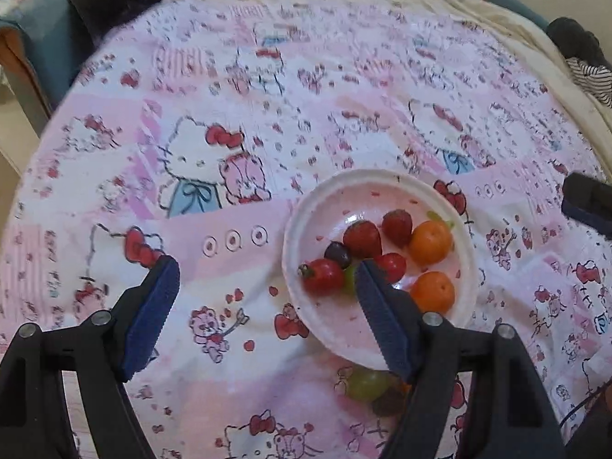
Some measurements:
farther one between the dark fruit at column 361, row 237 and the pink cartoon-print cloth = pink cartoon-print cloth
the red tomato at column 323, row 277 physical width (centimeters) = 3.4
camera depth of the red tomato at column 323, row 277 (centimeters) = 21.2
